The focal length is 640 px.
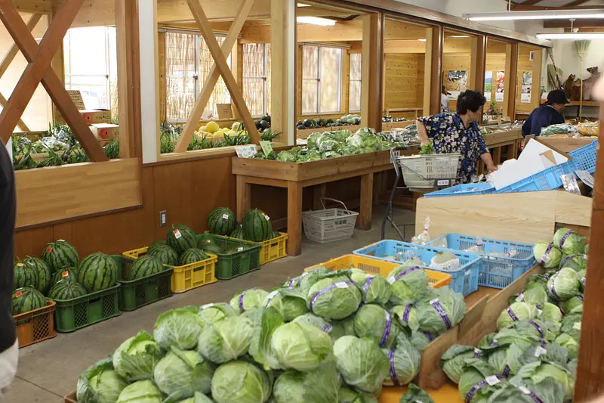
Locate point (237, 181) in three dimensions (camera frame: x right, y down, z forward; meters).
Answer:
(-0.67, -0.21, 6.74)

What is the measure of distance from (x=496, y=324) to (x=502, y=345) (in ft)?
2.00

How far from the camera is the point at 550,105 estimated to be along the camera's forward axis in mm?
9211

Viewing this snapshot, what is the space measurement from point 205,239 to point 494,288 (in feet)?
9.95

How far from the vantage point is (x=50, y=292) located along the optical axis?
4.50 m

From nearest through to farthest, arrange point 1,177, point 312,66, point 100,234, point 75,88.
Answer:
point 1,177, point 100,234, point 75,88, point 312,66

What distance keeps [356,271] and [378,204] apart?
269 inches

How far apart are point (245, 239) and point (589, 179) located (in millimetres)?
3183

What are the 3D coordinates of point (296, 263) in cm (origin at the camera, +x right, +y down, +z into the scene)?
(-5, 60, 625)

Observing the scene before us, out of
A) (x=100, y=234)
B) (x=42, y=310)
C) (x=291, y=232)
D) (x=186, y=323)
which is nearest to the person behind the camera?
(x=186, y=323)

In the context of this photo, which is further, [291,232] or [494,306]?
[291,232]

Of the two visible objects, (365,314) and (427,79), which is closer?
(365,314)

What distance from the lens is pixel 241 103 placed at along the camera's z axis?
6863 mm

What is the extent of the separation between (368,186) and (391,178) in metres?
2.34

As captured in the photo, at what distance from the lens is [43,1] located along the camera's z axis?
831cm

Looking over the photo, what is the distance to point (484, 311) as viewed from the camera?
118 inches

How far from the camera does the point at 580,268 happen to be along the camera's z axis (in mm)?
3449

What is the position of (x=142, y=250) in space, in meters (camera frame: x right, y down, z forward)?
(-1.40, 0.43, 5.66)

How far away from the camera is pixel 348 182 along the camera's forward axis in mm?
8883

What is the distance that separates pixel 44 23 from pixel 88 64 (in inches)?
92.2

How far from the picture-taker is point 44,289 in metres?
4.60

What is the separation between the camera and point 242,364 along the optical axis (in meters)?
2.02

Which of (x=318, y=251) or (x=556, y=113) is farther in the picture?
(x=556, y=113)
